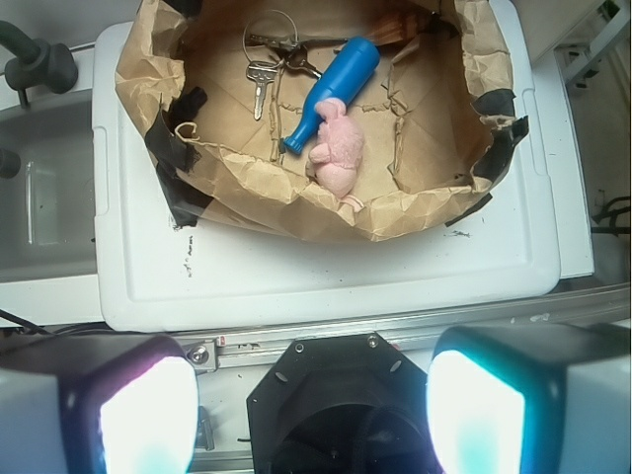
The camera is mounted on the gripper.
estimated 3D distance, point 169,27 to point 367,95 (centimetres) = 16.8
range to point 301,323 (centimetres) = 28.1
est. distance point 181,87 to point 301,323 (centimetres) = 20.0
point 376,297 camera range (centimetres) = 27.9
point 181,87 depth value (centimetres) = 19.4
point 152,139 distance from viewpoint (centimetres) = 18.7
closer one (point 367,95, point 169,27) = point 169,27
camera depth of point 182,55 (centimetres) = 27.4
